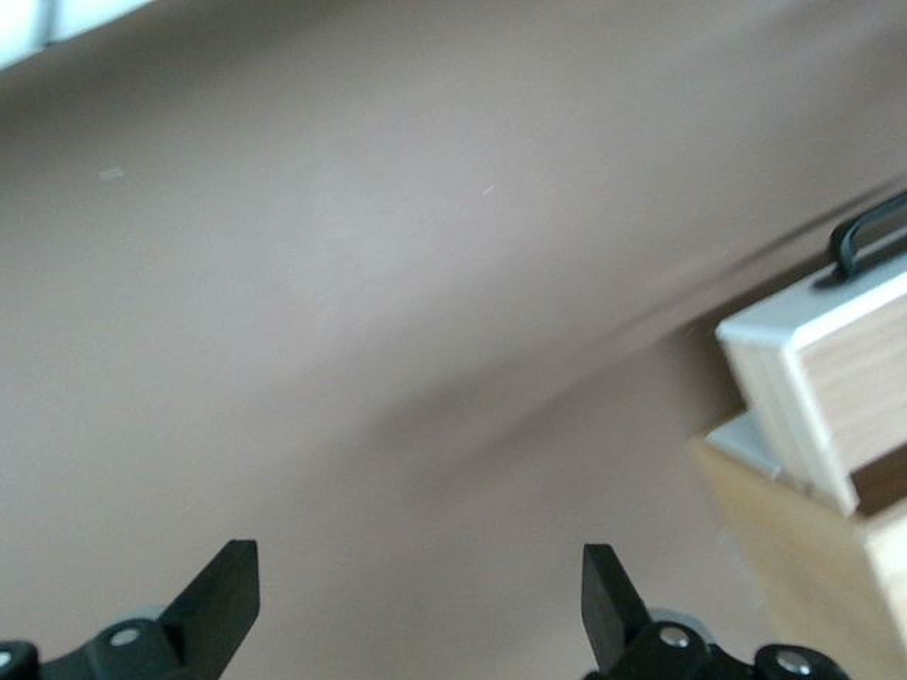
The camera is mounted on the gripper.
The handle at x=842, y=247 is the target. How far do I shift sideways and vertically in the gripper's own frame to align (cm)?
29.5 cm to the right and 11.4 cm up

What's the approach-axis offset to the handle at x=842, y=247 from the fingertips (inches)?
9.9 in

